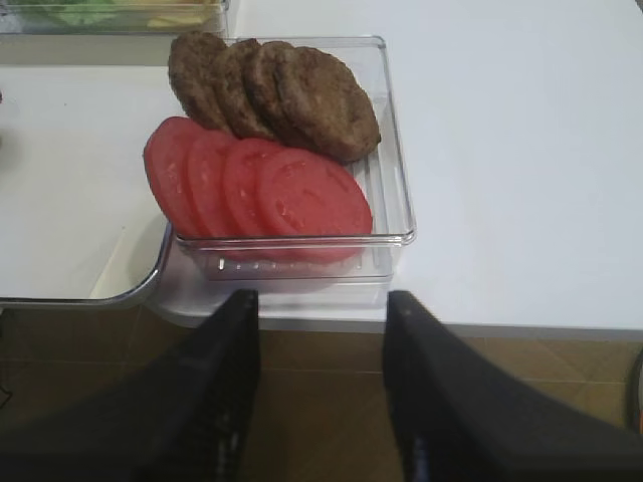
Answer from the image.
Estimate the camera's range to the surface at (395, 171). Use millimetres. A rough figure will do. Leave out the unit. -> 332
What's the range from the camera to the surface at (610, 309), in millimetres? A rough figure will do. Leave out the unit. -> 293
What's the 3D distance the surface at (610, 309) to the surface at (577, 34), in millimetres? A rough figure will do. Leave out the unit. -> 293
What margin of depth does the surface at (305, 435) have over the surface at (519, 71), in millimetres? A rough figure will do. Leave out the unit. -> 581
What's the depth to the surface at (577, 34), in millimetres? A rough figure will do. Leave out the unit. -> 463
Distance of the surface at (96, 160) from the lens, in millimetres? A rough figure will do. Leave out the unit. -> 362
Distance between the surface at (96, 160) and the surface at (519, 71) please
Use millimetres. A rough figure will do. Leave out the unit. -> 354
